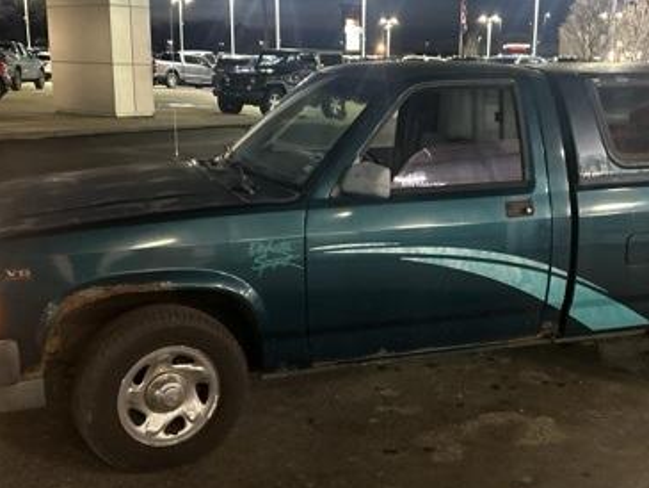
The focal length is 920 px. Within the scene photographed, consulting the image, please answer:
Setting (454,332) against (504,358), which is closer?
(454,332)

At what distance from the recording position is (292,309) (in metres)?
4.20

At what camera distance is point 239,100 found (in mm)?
26953

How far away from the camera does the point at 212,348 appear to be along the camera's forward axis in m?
4.10

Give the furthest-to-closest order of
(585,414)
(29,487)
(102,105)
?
(102,105)
(585,414)
(29,487)

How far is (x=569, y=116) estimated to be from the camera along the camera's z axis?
4.62 metres

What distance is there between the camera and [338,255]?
420 cm

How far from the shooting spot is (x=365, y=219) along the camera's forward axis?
13.9 feet

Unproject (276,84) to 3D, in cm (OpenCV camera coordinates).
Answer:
(-136, -457, 2694)

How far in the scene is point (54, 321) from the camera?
3.91m

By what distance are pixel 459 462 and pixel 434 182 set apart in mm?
1338

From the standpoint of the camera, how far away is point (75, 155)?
1626 centimetres

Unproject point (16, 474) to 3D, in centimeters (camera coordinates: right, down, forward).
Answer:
(-137, 103, 420)

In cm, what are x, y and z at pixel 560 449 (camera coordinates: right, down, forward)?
(116, 101, 443)

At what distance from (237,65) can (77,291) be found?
24.1 m

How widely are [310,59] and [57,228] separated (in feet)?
81.1

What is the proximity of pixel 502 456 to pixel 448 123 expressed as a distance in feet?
5.56

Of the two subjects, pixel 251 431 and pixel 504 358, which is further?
pixel 504 358

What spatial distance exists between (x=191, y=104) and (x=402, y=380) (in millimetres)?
27370

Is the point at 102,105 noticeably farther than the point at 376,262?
Yes

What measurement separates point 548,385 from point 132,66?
20.7m

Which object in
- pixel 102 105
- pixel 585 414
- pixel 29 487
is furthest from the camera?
pixel 102 105

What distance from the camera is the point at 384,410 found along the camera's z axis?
4.91m
